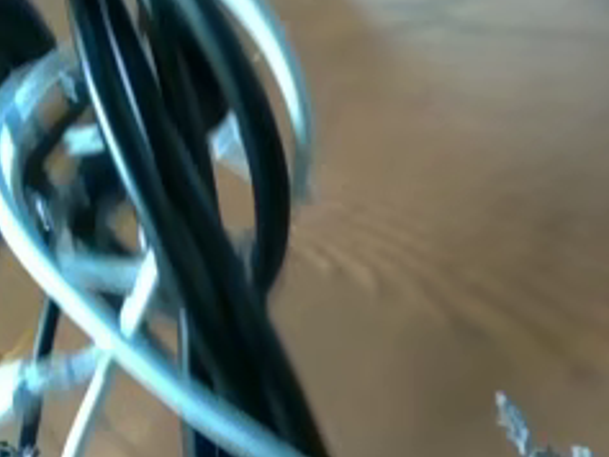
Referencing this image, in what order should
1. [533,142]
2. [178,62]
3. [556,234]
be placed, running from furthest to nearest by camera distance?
1. [533,142]
2. [556,234]
3. [178,62]

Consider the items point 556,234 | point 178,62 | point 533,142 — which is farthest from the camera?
point 533,142

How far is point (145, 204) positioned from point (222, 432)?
3.4cm

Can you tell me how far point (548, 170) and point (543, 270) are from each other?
0.248 feet

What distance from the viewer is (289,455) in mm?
118

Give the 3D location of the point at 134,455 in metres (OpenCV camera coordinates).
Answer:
(-0.125, 0.167, 0.606)

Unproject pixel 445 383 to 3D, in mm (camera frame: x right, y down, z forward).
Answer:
(71, 79, 429)

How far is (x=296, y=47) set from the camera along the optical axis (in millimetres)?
924

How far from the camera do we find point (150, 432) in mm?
610

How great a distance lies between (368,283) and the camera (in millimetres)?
535

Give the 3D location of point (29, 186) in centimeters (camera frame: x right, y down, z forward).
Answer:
(-4.2, -0.7, 12.6)

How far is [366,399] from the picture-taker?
46.5cm

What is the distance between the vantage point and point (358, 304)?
0.530 meters

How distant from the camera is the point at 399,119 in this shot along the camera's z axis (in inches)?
25.60

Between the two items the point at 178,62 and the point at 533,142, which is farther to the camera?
the point at 533,142

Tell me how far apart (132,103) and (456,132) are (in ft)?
1.602

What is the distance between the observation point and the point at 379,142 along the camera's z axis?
25.56 inches

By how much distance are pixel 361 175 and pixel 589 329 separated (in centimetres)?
27.6

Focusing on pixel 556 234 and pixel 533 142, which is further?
pixel 533 142

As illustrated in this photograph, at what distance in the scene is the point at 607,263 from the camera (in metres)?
0.408

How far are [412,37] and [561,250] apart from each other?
1.148ft

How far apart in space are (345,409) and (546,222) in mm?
151
